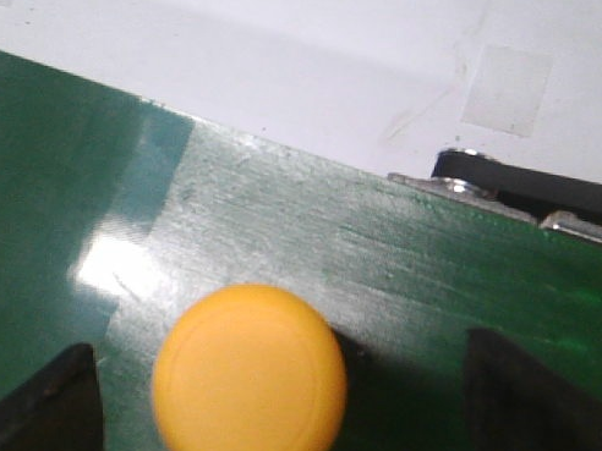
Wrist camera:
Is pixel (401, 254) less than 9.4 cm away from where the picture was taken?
No
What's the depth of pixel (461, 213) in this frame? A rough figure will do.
19 cm
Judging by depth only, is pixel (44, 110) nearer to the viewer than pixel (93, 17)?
Yes
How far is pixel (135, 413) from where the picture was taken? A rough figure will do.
19 cm
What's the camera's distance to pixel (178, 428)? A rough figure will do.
12 cm
